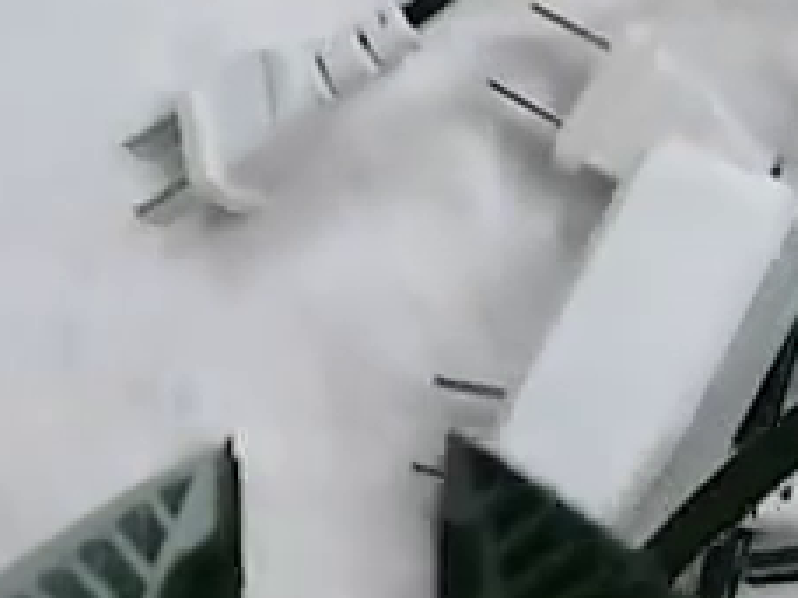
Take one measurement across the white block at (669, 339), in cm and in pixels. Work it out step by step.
Actual span ≈ 2.7 cm
Edge pixels: (571, 287), (753, 384)
Span in the image = √((753 − 571)² + (384 − 287)²) = 206 px
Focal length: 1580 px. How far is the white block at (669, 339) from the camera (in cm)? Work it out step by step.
Depth = focal length × actual span / span in the image = 1580 × 2.7 / 206 = 20.7 cm
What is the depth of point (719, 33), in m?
0.227
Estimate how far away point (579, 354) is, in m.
0.206
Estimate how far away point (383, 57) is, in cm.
23.3
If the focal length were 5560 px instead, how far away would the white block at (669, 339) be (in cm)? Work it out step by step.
Depth = focal length × actual span / span in the image = 5560 × 2.7 / 206 = 72.9 cm
